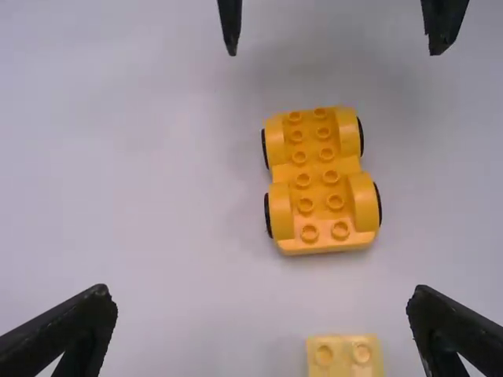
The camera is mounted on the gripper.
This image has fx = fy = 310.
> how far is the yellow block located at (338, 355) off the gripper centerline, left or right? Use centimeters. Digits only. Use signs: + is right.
3.4
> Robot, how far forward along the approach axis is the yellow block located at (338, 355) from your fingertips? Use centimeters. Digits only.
1.7
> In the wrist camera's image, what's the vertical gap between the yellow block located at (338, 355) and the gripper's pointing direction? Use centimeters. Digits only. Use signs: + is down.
4.9
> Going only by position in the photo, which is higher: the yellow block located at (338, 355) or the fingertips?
the fingertips
